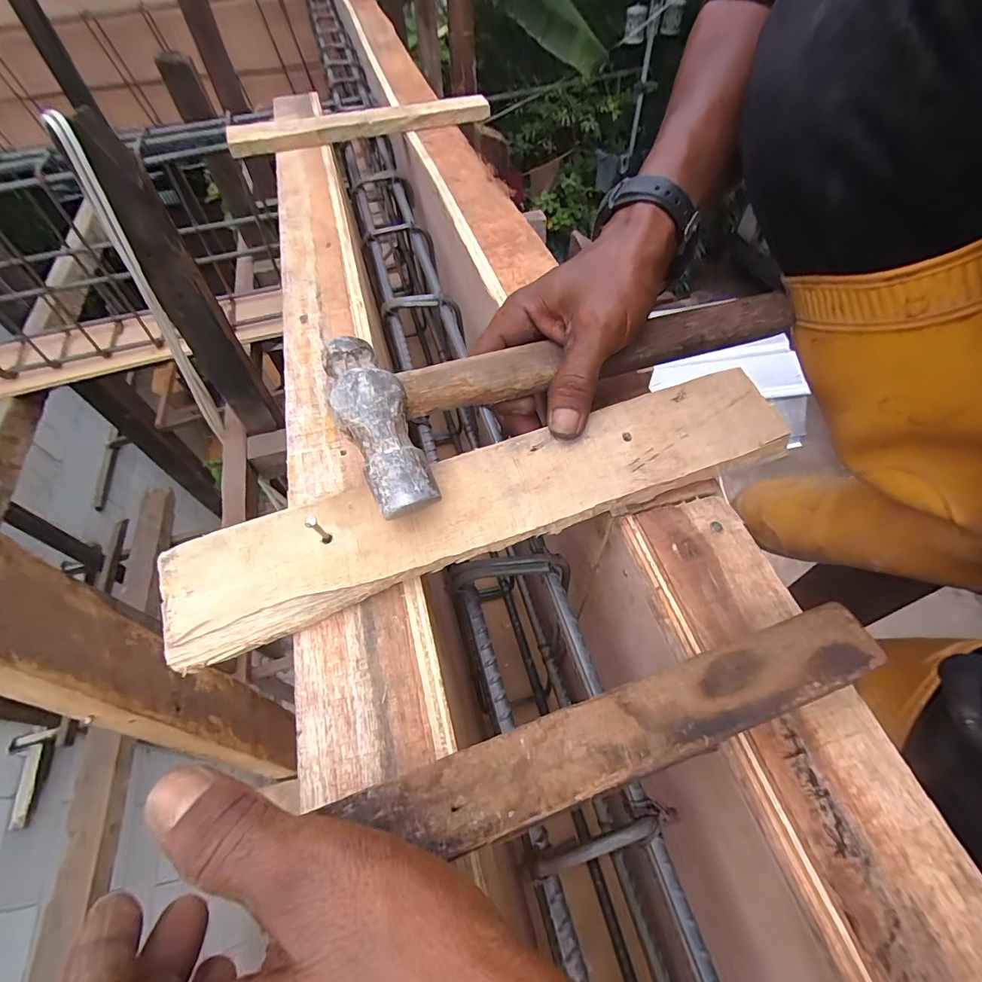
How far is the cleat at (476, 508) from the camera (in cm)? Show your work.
Edges: (161, 620), (759, 392)
Physical span across the view: about 34.6 cm
Apparent span = sqrt((759 - 161)^2 + (620 - 392)^2) = 640 px
Focal length: about 460 px
Depth = focal length * physical span / apparent span = 460 * 34.6 / 640 = 24.9 cm
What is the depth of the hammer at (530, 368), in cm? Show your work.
Edges: (323, 368), (793, 320)
Physical span across the view: about 27.6 cm
Apparent span = sqrt((793 - 323)^2 + (368 - 320)^2) = 472 px
Depth = focal length * physical span / apparent span = 460 * 27.6 / 472 = 26.9 cm
